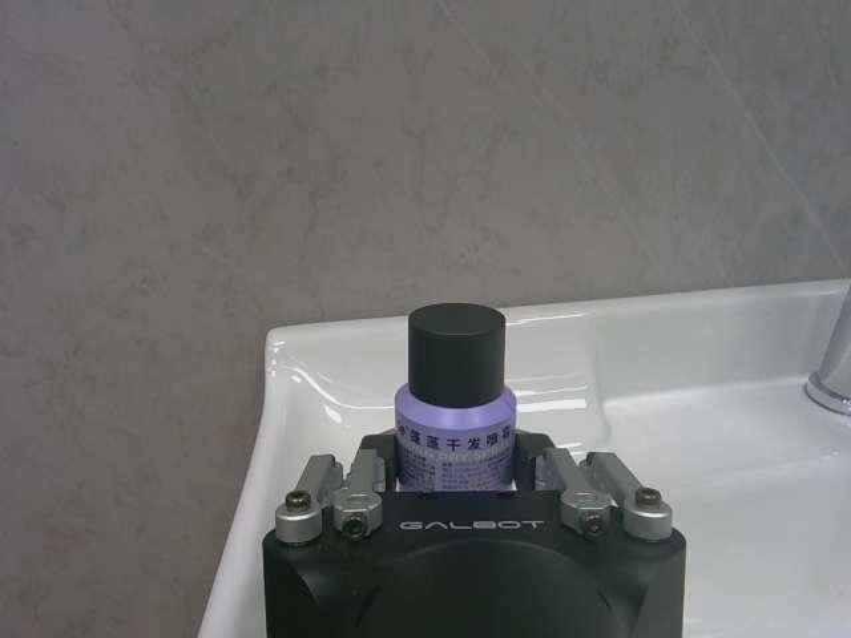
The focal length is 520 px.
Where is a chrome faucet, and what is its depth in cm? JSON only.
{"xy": [829, 386], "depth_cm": 34.4}
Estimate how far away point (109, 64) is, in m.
0.269
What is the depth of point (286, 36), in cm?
27.8
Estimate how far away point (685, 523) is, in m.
0.261
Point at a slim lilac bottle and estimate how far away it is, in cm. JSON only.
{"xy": [456, 408], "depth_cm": 17.8}
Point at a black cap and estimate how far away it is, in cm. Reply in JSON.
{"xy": [456, 339], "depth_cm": 17.2}
